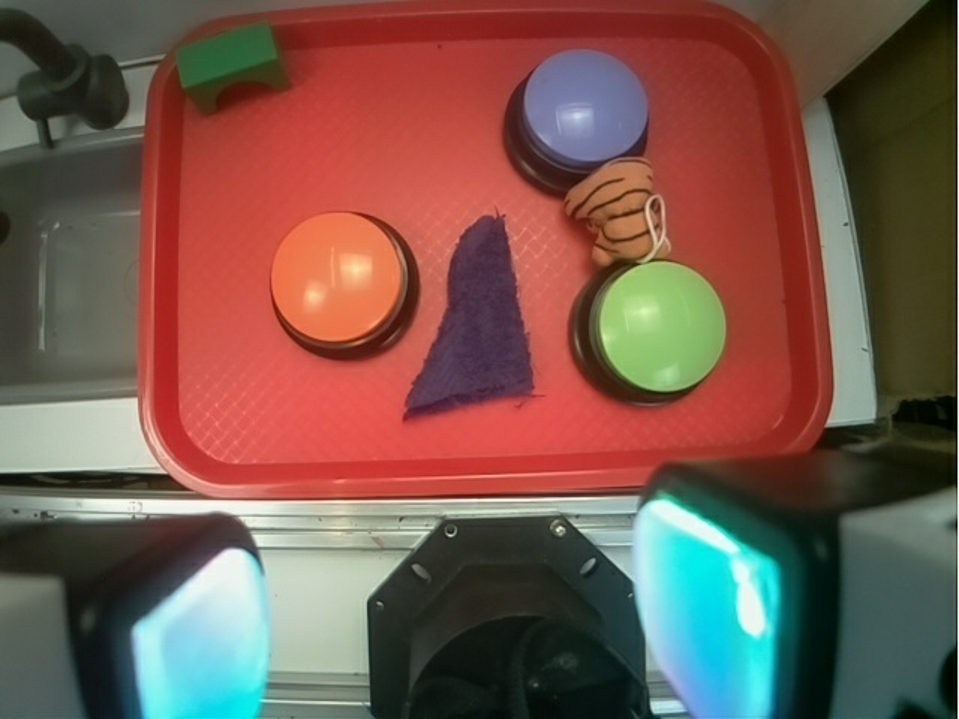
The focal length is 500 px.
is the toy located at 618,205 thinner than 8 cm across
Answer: Yes.
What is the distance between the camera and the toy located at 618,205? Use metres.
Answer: 0.260 m.
